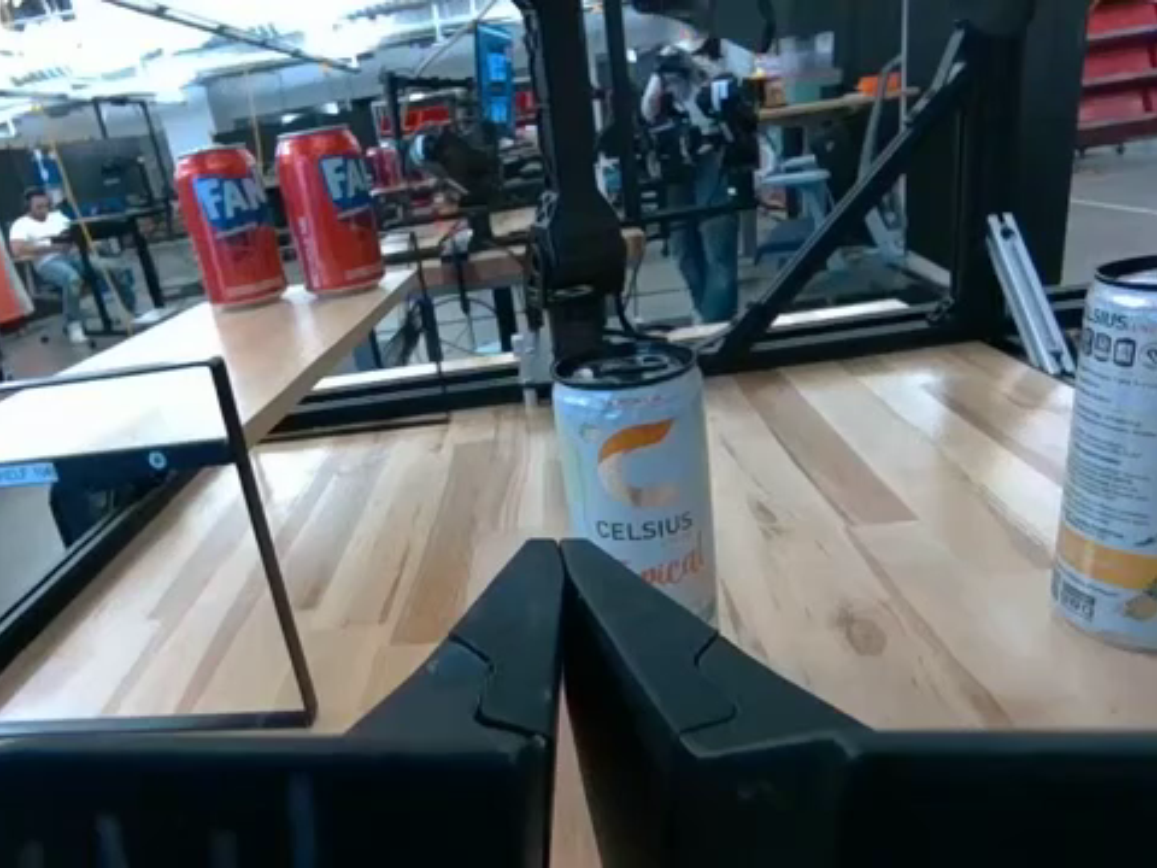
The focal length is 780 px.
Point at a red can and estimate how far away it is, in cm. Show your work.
Position in the image: (324, 172)
Edges: (287, 217), (373, 203)
Apparent size = √((373 − 287)² + (217 − 203)²) = 87 px
Physical size ≈ 6.6 cm
Depth = focal length × physical size ÷ apparent size = 780 × 6.6 ÷ 87 = 59.2 cm
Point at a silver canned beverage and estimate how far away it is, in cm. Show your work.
Position in the image: (627, 386)
Edges: (567, 492), (706, 478)
Apparent size = √((706 − 567)² + (492 − 478)²) = 140 px
Physical size ≈ 5.4 cm
Depth = focal length × physical size ÷ apparent size = 780 × 5.4 ÷ 140 = 30.1 cm
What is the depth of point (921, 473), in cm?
50.3
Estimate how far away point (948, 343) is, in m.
0.719
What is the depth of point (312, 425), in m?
0.791
